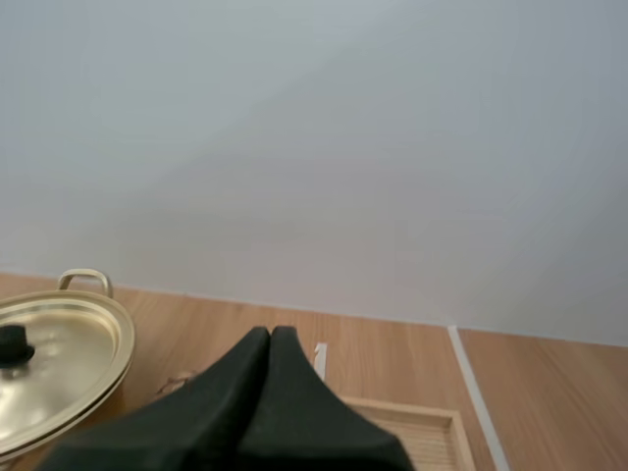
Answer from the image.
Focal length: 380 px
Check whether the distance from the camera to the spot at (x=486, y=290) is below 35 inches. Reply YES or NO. YES
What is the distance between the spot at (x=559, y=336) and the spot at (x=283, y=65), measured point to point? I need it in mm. 468 millimeters
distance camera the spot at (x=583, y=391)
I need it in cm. Looks like 40.9 centimeters.
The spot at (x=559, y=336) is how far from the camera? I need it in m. Maybe 0.485 meters.
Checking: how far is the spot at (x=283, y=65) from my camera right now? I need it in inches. 14.5 inches.
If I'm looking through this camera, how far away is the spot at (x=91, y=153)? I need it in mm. Close to 426 millimeters.
